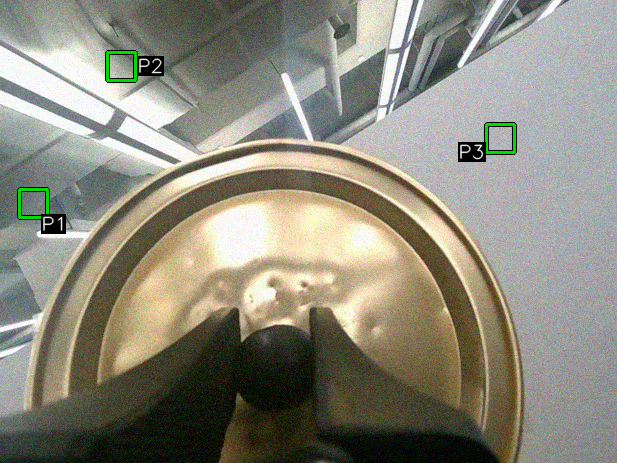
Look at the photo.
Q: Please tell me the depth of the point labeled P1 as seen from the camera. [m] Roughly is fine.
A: 2.9
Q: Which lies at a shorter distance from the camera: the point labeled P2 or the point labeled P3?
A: point labeled P3
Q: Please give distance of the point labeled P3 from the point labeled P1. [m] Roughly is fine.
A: 3.4
